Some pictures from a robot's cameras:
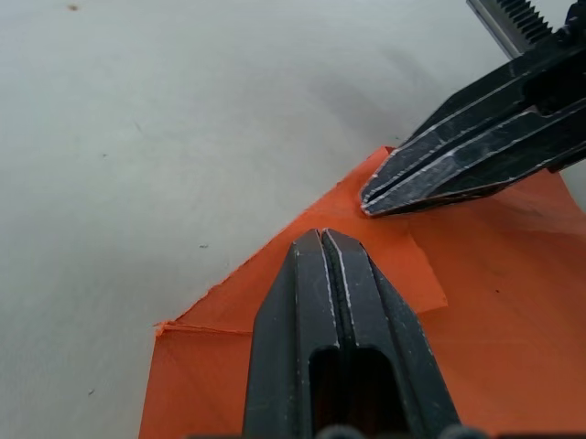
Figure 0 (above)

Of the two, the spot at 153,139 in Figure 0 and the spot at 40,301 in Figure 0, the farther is the spot at 153,139 in Figure 0.
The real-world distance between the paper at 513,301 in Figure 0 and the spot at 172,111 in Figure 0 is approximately 137 millimeters.
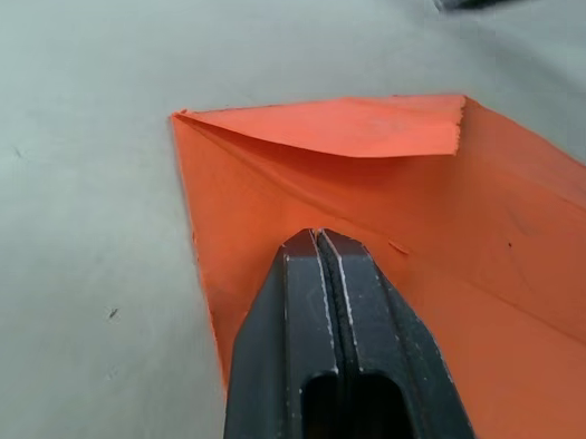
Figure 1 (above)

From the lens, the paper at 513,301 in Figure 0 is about 112 millimeters away.
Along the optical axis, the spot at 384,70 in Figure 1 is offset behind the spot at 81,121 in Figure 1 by 42 millimeters.
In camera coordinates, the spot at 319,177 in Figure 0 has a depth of 129 millimeters.
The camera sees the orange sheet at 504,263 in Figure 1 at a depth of 113 millimeters.
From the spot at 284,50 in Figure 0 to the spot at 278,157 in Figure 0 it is 72 millimeters.
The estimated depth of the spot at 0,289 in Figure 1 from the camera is 88 millimeters.
